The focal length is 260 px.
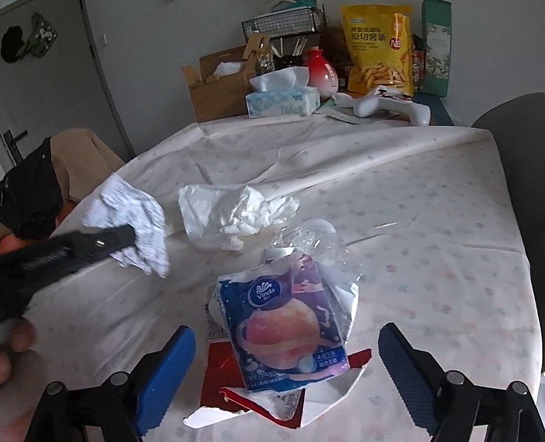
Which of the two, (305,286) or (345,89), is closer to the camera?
(305,286)

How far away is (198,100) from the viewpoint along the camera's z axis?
0.591 meters

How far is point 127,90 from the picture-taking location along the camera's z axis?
131.0cm

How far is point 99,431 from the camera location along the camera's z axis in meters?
0.111

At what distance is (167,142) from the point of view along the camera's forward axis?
0.510 meters

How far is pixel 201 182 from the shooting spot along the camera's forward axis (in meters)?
0.351

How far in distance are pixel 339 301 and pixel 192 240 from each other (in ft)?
0.514

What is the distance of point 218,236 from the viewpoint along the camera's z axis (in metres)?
0.226

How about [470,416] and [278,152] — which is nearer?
[470,416]

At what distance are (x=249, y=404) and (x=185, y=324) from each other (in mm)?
95

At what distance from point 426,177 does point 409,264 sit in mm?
154

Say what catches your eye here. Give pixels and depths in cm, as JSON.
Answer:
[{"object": "tissue box", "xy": [281, 100], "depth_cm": 48.6}, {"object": "torn red paper", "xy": [222, 369], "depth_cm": 14.5}, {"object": "cardboard box", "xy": [219, 85], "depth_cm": 55.4}, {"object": "crumpled white plastic bag", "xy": [235, 211], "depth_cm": 21.5}, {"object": "yellow snack bag", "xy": [377, 47], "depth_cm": 53.6}, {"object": "white controller", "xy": [386, 105], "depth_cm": 42.8}]

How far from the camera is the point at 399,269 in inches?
7.32

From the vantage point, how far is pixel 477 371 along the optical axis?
107 mm

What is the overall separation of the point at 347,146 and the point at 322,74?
0.343 meters

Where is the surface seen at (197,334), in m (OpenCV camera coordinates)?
(-0.057, 0.084, 0.174)

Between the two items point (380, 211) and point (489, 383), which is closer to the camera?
point (489, 383)

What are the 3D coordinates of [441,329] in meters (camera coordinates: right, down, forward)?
(0.118, 0.072, 0.139)
